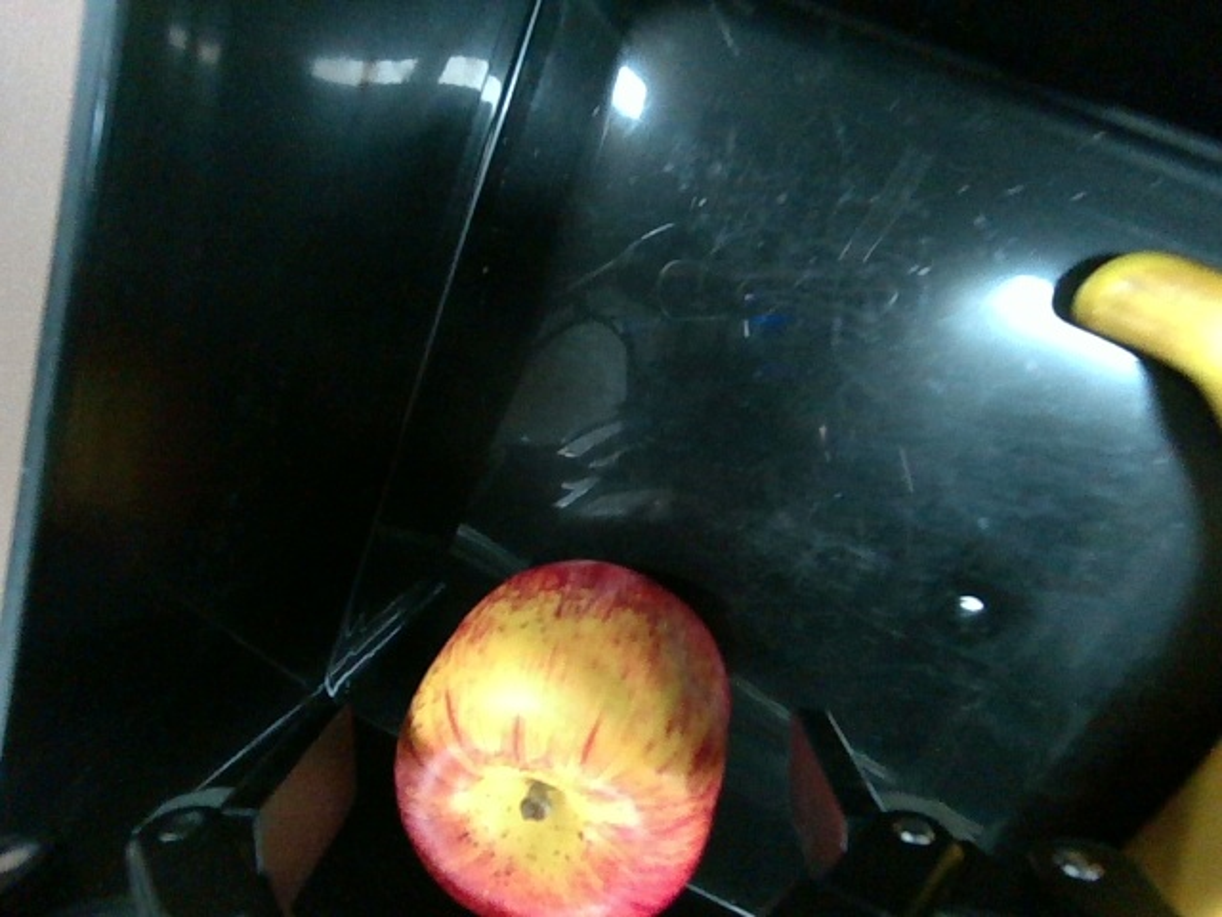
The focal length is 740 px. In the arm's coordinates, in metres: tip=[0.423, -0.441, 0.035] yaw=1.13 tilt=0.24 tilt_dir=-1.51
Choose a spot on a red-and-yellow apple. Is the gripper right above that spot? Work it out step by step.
Red-and-yellow apple: at (564, 767)
Spot straight below the gripper: (570, 746)
Gap right in the picture ~ 0.007 m
Gap up in the picture ~ 0.015 m, ignoring height (the point only appears below the landing spot because of the viewpoint)
Picture right, in the arm's axes = (cos(yaw), sin(yaw)) = (cos(1.13), sin(1.13)) = (0.427, 0.904)
Picture up, in the arm's axes = (-sin(yaw), cos(yaw)) = (-0.904, 0.427)
Move = gap right * picture right + gap up * picture up = 0.007 * (0.427, 0.904) + 0.015 * (-0.904, 0.427) = (-0.011, 0.013) m
New position = tip + move = (0.423, -0.441) + (-0.011, 0.013) = (0.412, -0.428) m
Distance to move = sqrt((-0.011)**2 + 0.013**2) = 0.017 m
Lined up (within 0.02 m)? 0.017 < 0.02, so yes
